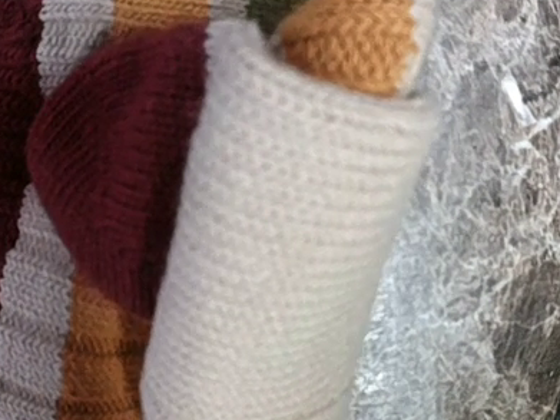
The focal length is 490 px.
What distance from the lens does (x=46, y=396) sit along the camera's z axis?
0.066 metres

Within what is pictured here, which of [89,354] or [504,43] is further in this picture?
[504,43]

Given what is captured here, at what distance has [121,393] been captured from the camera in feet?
0.231

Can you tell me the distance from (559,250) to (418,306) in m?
0.037

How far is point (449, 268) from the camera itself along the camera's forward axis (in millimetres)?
97

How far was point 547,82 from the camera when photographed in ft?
0.298

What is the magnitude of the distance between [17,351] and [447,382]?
8.9cm

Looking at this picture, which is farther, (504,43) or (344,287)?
(504,43)

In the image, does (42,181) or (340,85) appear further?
(42,181)

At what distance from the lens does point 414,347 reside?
0.328 ft

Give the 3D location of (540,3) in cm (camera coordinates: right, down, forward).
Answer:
(5.5, -4.2, 8.7)

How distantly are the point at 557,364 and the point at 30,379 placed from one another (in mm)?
118

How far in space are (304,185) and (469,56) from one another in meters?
0.064

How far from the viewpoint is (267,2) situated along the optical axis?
0.060 meters

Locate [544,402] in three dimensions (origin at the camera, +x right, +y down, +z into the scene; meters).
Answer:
(0.070, 0.051, 0.111)

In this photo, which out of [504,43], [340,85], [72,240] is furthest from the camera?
[504,43]

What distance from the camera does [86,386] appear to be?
0.068 meters

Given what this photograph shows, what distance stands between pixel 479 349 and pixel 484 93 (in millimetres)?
56

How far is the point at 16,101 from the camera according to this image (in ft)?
0.212

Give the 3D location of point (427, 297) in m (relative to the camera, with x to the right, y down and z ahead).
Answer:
(0.030, 0.018, 0.098)

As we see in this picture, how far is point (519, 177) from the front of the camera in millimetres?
94

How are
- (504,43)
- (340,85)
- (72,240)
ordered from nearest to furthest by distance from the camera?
(340,85), (72,240), (504,43)

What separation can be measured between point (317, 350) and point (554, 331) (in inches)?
3.31
